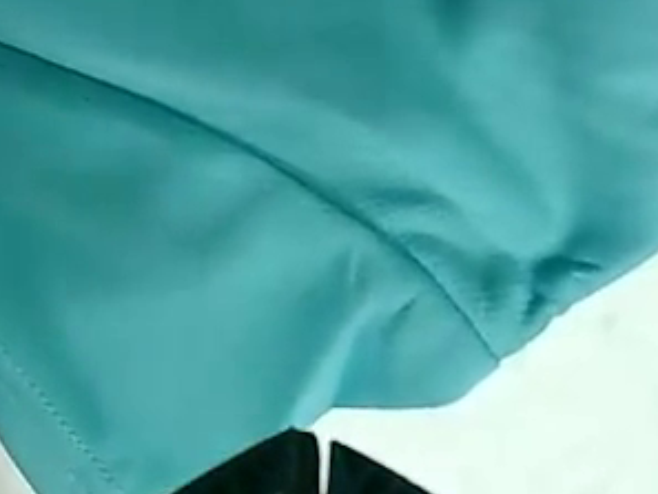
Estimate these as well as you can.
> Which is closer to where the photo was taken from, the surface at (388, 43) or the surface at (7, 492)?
surface at (388, 43)
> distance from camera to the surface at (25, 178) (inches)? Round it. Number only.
7
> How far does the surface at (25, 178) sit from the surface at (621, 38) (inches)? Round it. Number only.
4
